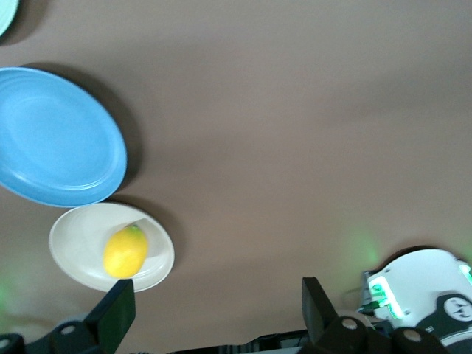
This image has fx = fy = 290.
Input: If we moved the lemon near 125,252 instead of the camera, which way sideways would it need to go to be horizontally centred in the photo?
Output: Right.
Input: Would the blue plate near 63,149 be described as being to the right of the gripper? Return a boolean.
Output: False
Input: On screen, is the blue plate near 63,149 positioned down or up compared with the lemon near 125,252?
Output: Up.
